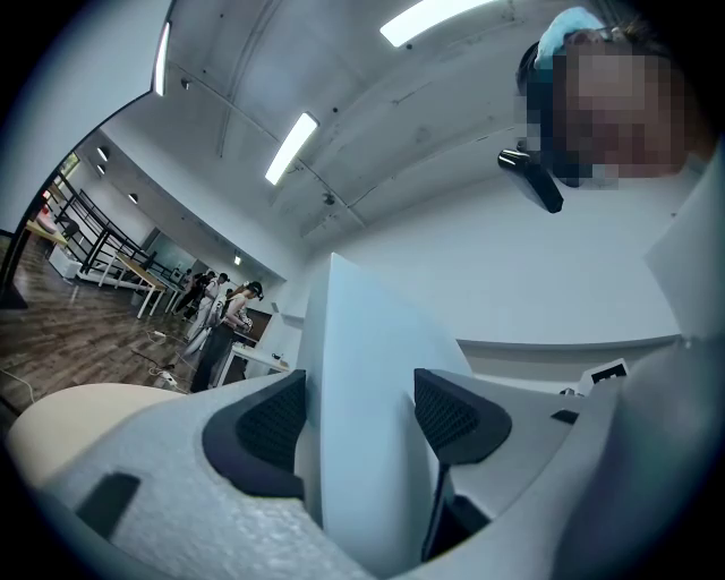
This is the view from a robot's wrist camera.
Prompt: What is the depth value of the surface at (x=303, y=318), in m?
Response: 2.366

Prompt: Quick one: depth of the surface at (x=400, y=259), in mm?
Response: 1606

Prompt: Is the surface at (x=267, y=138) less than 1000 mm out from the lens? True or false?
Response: false

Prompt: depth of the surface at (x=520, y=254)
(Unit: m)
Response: 0.841

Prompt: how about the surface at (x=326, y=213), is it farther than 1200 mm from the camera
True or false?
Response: true

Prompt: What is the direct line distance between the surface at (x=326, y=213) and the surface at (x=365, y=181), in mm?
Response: 966

